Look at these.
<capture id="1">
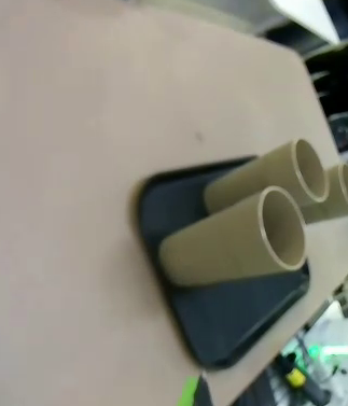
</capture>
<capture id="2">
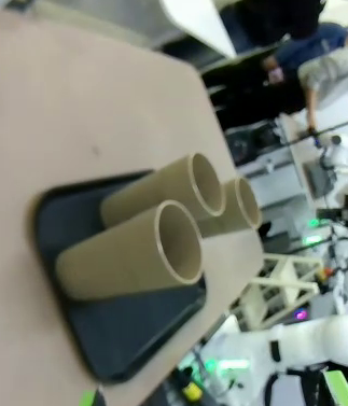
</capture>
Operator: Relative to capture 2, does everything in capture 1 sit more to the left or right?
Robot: right
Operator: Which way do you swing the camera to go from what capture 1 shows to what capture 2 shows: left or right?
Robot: right
